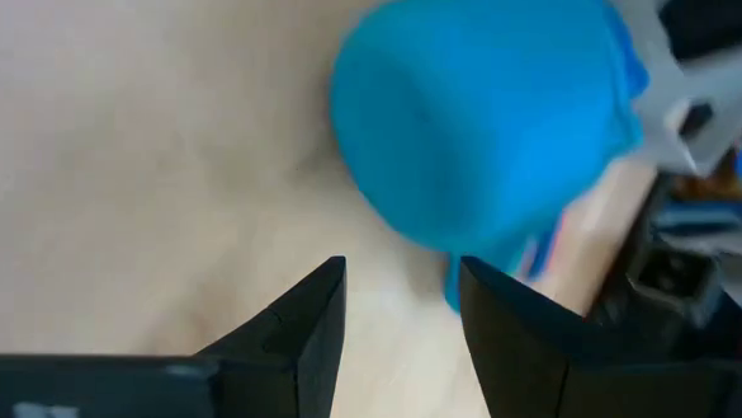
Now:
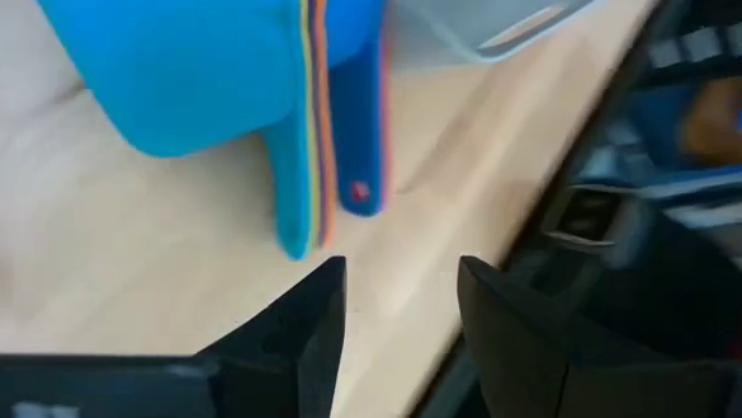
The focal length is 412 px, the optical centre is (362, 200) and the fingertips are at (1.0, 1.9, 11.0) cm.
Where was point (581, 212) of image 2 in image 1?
[667, 272]
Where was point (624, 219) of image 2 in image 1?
[708, 285]
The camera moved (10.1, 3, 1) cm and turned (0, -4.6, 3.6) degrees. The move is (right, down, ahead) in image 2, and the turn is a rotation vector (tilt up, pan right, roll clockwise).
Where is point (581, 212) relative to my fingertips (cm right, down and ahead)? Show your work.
Match in image 1: (667, 272)
Lens distortion: small
With the camera's turn undone = (667, 272) rotated by (0, 4.6, -3.6) degrees = (726, 255)
Shift in x = 726 - 581 = 145 px
Pixels from centre = 726 - 362 = 364 px
Depth = (focal length · move right - pixels from centre · move ahead) / shift = (412 · 10.1 - 364 · 1) / 145 = (4161.2 - 364) / 145 = 3797.2 / 145 = 26.2 cm
Right of the camera = (x - centre x) · depth / focal length = (581 - 362) · 26.2 / 412 = 13.9 cm
Down from the camera = (y - centre y) · depth / focal length = (212 - 200) · 26.2 / 412 = 0.8 cm
Offset = (right, down, depth) - fingertips = (13.9, 0.8, 26.2) - (1.0, 1.9, 11.0) = (12.9, -1.1, 15.2) cm
Is that point where the fingertips would close? no
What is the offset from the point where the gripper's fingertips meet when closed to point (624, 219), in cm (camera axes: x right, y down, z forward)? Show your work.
Match in image 1: (708, 285)
Lens distortion: small
With the camera's turn undone = (708, 285) rotated by (0, 4.6, -3.6) degrees = (774, 267)
Shift in x = 774 - 624 = 150 px
Pixels from centre = 774 - 362 = 412 px
Depth = (focal length · move right - pixels from centre · move ahead) / shift = (412 · 10.1 - 412 · 1) / 150 = (4161.2 - 412) / 150 = 3749.2 / 150 = 25.0 cm
Right of the camera ≈ 16.1 cm
Down from the camera ≈ 1.2 cm
Offset = (right, down, depth) - fingertips = (16.1, 1.2, 25.0) - (1.0, 1.9, 11.0) = (15.1, -0.7, 14.0) cm
Is that point where the fingertips would close? no
